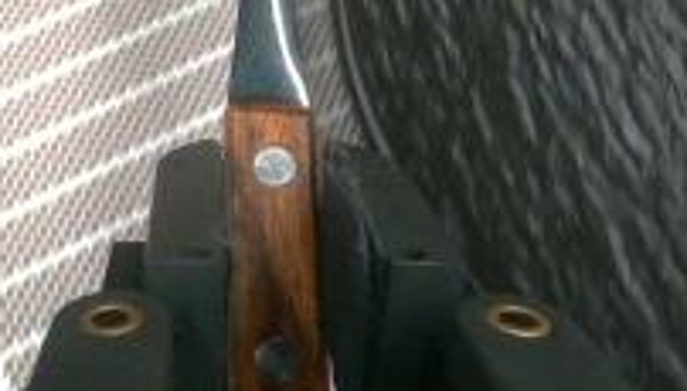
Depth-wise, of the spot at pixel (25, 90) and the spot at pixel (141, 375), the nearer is the spot at pixel (141, 375).
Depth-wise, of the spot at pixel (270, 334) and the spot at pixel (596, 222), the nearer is the spot at pixel (270, 334).
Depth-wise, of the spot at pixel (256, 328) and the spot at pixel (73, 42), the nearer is the spot at pixel (256, 328).
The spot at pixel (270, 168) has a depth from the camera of 94 millimetres.
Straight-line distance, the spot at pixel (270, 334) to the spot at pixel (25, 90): 95 millimetres.
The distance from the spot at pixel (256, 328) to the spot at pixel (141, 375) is 28 millimetres.
